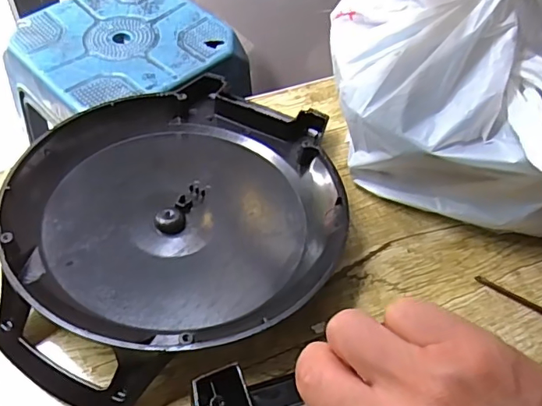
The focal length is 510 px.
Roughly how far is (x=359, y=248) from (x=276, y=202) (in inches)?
3.64

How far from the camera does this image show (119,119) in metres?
0.563

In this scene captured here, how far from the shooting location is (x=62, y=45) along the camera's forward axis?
0.671 meters

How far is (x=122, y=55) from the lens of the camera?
671mm

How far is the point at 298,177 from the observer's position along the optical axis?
544 millimetres

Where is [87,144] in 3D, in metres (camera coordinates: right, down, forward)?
(-0.198, -0.063, 0.535)

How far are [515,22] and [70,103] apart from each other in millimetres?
468

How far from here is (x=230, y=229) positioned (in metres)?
0.490

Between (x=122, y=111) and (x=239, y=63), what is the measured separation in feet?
0.653

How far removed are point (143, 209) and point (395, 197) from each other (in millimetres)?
252

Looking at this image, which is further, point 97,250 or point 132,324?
point 97,250

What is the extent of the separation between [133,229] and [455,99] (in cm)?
30.5

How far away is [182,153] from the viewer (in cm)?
56.5

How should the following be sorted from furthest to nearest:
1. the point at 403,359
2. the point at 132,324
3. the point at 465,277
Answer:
the point at 465,277 → the point at 132,324 → the point at 403,359

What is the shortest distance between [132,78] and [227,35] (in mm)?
151

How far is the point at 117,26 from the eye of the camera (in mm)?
712

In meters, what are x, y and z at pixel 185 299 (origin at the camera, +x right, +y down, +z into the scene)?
(-0.073, 0.083, 0.430)

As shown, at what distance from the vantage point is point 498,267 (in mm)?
504

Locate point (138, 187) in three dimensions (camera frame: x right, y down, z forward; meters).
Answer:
(-0.138, -0.016, 0.520)

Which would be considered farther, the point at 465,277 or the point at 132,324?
the point at 465,277

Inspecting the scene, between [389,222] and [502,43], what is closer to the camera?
[502,43]

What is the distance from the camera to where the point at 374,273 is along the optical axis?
1.602 feet

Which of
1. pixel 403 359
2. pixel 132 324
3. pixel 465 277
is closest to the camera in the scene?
pixel 403 359
